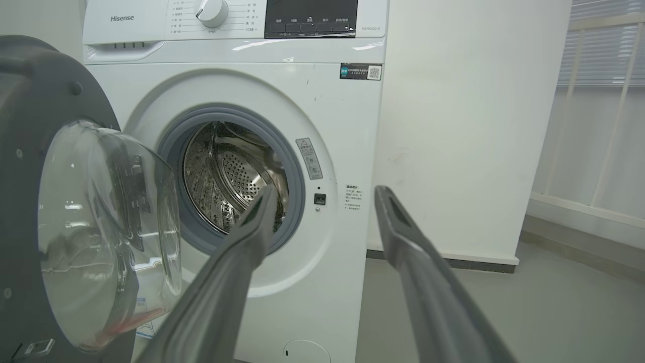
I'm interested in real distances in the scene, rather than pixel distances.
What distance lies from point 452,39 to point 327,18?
71.6 cm

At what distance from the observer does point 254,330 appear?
23.29 inches

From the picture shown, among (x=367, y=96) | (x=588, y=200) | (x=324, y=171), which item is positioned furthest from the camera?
(x=588, y=200)

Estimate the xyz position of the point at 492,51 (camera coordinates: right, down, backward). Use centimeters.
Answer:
(62.2, -46.0, -87.5)

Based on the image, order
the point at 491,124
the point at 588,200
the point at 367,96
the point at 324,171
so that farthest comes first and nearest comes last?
the point at 588,200, the point at 491,124, the point at 324,171, the point at 367,96

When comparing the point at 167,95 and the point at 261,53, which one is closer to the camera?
the point at 261,53

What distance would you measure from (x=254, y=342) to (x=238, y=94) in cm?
57.5

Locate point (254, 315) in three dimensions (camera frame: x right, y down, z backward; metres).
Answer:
(-0.153, 0.321, -0.577)

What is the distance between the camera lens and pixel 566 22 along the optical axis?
809 mm

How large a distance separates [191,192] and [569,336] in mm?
1227

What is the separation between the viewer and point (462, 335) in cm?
5.6

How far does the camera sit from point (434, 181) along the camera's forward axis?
1.019m

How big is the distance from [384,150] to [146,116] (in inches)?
31.41

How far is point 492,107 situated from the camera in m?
0.923

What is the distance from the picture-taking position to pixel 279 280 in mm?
555

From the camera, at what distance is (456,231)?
3.448 feet

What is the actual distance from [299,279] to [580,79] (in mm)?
1467

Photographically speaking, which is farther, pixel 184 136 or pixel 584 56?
pixel 584 56

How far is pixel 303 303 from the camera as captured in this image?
54.4 cm

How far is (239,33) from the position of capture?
0.427m

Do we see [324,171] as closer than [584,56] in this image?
Yes

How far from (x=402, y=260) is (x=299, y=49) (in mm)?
417

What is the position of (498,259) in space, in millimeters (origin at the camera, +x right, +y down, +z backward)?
(765, 347, -1041)
